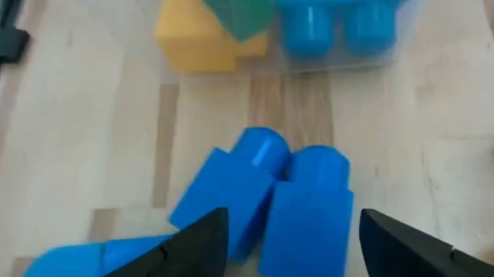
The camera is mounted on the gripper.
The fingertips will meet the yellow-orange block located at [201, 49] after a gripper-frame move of 2 inches to the left, 2 inches up and 3 inches forward.
